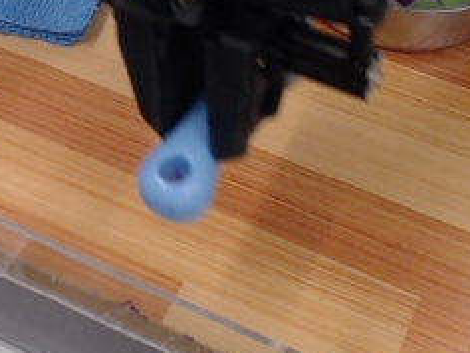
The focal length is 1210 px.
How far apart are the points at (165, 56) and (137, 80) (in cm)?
1.1
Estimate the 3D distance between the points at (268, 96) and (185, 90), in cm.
2.7
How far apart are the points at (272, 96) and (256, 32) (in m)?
0.045
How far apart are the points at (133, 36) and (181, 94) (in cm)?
3.5
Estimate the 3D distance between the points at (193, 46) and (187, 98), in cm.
1.8
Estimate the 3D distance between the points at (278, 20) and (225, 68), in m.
0.020
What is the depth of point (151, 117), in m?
0.364
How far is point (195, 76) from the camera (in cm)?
37.4
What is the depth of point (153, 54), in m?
0.345
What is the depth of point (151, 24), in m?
0.338
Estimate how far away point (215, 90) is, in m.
0.337
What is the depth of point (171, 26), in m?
0.349
